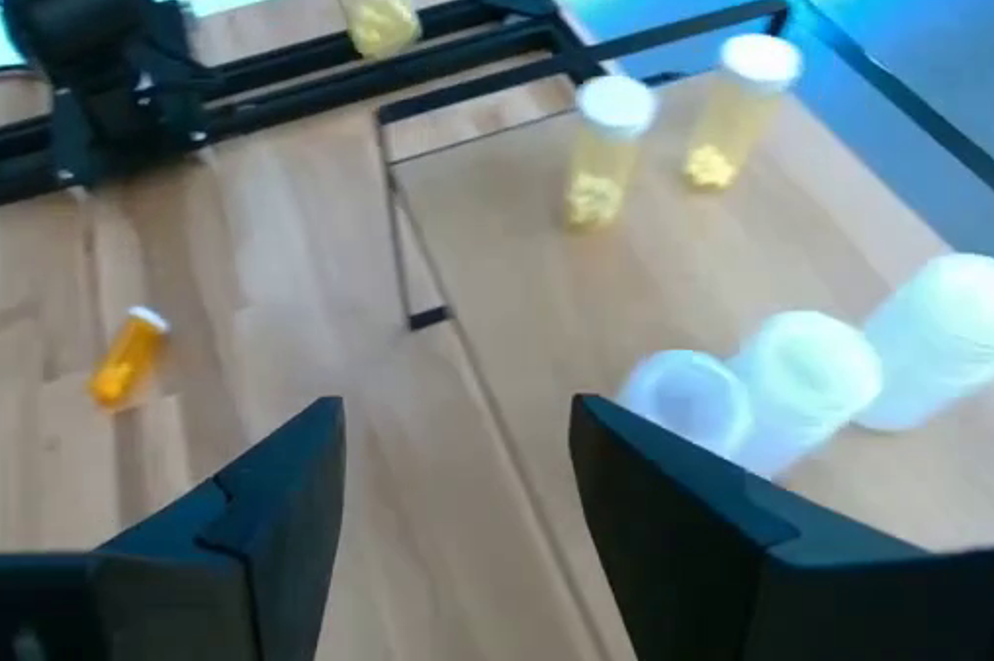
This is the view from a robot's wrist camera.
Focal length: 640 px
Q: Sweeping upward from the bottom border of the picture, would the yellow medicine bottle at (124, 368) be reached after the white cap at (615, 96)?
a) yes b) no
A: b)
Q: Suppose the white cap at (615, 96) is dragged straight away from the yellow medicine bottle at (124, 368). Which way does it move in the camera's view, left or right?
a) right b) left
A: a)
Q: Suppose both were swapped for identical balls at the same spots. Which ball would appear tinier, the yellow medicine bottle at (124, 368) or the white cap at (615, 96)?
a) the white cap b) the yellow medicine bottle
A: b)
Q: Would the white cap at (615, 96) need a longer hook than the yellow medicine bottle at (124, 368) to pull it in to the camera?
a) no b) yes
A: a)
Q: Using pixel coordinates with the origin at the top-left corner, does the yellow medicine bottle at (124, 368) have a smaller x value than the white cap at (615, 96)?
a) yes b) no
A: a)
